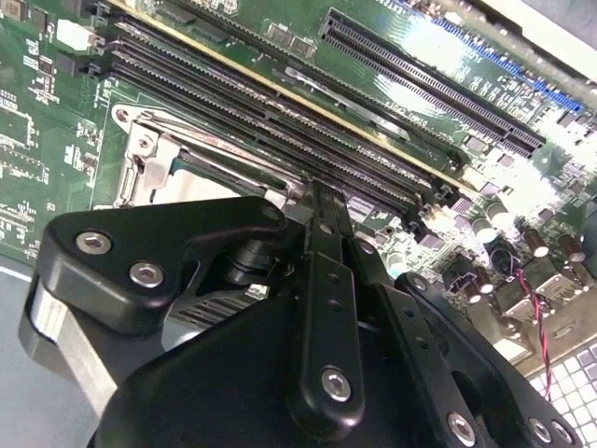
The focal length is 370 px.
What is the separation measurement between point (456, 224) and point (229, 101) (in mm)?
113

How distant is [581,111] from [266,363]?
0.143 meters

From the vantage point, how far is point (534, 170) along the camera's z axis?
0.491 feet

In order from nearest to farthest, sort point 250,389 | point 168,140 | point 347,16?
point 250,389
point 347,16
point 168,140

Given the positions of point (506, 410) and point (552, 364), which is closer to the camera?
point (506, 410)

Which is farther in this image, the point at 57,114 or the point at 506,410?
the point at 57,114

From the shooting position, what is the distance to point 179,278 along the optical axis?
7.4 centimetres

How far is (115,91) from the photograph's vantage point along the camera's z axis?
14.7cm

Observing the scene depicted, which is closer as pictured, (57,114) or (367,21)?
(367,21)

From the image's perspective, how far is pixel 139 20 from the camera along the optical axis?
129 mm

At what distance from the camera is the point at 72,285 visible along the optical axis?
0.066m

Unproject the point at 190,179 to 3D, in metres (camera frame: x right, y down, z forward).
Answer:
(-0.046, -0.018, 0.159)

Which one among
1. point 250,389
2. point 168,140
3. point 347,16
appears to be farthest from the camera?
point 168,140

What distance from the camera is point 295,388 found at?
6.1 cm

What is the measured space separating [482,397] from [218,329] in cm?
6.8

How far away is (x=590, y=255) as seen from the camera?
16.0cm

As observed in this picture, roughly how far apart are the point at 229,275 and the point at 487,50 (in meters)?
0.114

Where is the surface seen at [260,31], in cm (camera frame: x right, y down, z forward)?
(-1.3, -6.7, 12.9)

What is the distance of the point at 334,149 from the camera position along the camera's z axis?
0.489 ft

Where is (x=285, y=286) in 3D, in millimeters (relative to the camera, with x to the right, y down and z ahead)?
(-3, 18, 102)

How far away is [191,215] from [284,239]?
0.101 feet

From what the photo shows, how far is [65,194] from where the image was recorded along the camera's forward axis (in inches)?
7.09
